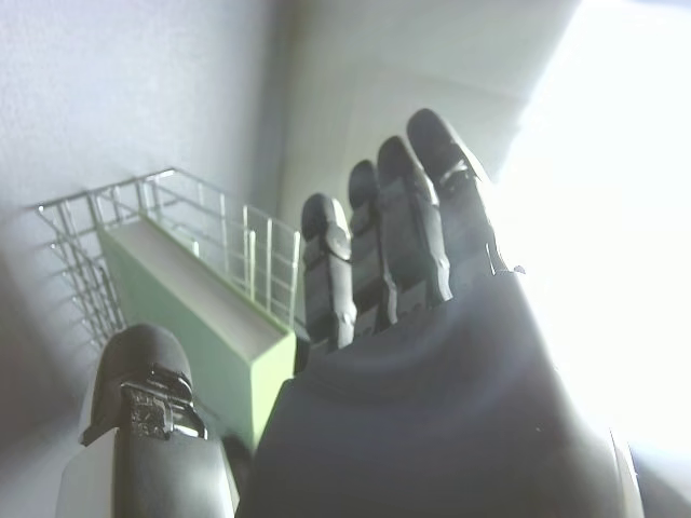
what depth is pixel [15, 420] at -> 0.290 m.
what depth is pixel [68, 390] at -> 0.325 m.
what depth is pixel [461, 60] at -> 0.370 m.
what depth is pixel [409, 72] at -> 0.389 m.
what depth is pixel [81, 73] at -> 0.233 m.
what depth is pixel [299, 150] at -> 0.460 m.
